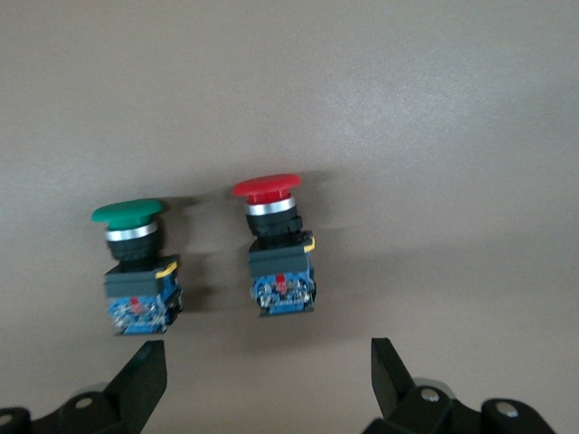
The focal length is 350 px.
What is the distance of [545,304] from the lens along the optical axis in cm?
21.6

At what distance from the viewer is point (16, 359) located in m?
0.25

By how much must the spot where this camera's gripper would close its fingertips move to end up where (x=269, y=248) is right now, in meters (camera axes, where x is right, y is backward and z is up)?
(-0.002, -0.035, 0.043)

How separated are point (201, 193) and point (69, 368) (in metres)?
0.16

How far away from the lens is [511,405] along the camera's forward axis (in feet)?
0.31

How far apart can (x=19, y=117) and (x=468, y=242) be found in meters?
0.29

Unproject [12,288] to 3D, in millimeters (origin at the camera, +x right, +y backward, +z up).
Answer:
(-196, -243, -49)

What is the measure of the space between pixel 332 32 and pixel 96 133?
15.7cm

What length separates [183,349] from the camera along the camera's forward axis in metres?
0.24

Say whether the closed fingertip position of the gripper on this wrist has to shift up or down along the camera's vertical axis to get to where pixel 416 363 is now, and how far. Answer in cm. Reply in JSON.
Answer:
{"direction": "down", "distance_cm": 3.6}

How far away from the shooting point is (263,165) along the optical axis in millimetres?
216

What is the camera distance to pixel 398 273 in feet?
0.72

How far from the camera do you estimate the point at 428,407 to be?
3.86 inches

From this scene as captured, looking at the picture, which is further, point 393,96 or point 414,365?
point 414,365

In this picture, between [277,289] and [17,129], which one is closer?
[277,289]

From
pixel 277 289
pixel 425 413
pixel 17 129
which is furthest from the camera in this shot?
pixel 17 129

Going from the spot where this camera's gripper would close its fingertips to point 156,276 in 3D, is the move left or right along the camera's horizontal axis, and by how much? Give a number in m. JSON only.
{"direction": "left", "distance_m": 0.068}

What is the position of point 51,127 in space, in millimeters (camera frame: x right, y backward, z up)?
(-153, -221, 58)

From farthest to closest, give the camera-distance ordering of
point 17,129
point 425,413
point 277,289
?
point 17,129
point 277,289
point 425,413

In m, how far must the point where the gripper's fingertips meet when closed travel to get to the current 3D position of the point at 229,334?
0.08

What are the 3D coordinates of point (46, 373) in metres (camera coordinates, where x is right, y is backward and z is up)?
(-0.178, -0.252, -0.113)

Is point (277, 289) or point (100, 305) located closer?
point (277, 289)

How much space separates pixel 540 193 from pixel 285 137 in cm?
15.5

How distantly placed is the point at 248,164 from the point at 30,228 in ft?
0.51

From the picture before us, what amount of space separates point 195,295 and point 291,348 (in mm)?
74

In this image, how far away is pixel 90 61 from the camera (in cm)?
21.2

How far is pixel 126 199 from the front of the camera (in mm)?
226
